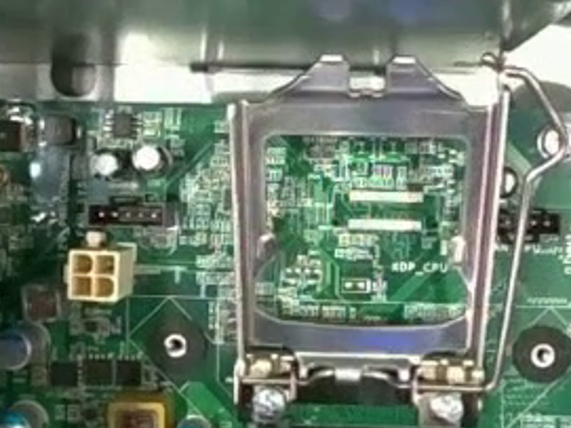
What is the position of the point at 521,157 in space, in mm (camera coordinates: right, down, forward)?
(48, -12, 168)

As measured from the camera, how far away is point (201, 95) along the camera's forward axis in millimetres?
175

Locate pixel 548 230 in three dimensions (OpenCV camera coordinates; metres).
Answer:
(0.053, 0.003, 0.168)

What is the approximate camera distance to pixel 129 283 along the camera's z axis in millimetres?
169

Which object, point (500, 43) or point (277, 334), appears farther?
point (277, 334)

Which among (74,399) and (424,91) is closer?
(424,91)

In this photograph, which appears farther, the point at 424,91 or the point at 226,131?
the point at 226,131

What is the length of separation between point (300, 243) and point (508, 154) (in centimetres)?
4.6

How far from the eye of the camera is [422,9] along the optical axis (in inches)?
4.57

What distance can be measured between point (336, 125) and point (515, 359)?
0.208 feet

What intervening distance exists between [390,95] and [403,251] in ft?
0.125

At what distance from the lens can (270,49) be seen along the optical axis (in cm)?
15.5

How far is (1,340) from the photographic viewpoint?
0.556 feet

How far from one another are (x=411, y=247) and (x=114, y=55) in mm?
71

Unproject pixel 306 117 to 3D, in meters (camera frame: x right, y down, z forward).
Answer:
(0.004, -0.017, 0.146)

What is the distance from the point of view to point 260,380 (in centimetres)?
17.0

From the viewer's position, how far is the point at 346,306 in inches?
6.73

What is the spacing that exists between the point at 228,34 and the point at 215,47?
0.54 inches

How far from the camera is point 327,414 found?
17.1 centimetres

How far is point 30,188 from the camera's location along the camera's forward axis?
0.173m

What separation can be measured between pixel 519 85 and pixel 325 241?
5.3cm
